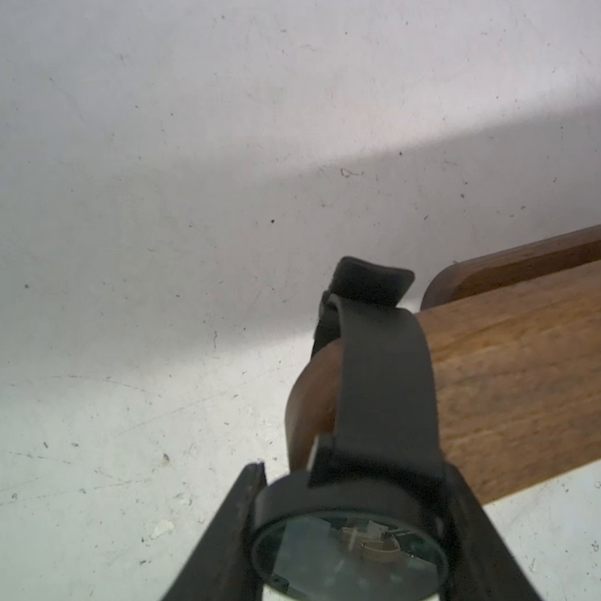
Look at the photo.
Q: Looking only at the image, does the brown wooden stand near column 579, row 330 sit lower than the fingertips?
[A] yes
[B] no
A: B
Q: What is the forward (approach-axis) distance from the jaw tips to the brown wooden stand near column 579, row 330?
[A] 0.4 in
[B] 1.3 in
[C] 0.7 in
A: B
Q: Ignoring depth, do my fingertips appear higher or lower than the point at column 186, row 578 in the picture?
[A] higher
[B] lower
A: A
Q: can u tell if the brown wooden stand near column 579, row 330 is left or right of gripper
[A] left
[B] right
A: B
